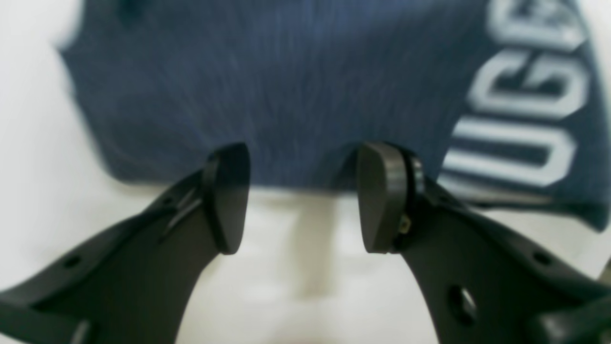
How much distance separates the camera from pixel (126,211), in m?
around 0.167 meters
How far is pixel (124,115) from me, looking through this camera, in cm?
around 15.4 centimeters
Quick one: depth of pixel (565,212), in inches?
around 6.1 inches
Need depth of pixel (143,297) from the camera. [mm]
around 64 millimeters
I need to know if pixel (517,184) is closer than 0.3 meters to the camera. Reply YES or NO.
YES
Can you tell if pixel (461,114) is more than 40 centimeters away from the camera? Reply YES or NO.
NO
